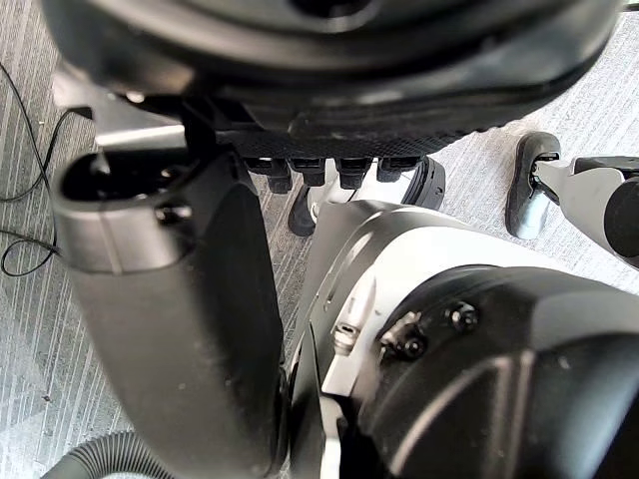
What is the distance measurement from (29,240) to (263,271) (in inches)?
34.39

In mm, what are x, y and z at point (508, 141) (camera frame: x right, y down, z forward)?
(334, -188, 544)

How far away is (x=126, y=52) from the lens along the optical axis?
40 millimetres

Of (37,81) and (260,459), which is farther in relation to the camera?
(37,81)

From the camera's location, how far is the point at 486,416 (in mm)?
78

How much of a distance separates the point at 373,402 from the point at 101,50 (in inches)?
4.13

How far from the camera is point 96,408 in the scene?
78.5cm

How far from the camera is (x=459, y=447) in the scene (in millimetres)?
79

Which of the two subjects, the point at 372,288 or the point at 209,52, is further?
the point at 372,288

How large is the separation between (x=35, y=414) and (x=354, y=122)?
1201 millimetres

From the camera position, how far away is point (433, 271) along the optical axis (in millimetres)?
116

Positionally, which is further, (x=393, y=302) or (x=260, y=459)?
(x=393, y=302)

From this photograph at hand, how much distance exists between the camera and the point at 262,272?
6.7cm

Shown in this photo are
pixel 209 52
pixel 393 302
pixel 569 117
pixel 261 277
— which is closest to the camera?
pixel 209 52

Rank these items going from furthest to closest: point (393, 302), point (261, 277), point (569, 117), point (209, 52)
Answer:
point (569, 117)
point (393, 302)
point (261, 277)
point (209, 52)

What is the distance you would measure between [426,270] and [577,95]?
2.057ft

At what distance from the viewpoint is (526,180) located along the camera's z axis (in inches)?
21.74

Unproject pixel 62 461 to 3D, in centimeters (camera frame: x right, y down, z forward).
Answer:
(-25.8, 21.4, 29.1)

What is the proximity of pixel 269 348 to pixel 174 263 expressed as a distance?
3.2 centimetres

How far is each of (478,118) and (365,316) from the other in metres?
0.082

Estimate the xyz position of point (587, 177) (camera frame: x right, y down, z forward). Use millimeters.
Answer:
(326, -84, 369)

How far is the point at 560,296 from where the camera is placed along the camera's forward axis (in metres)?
0.080

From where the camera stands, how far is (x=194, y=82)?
44 millimetres
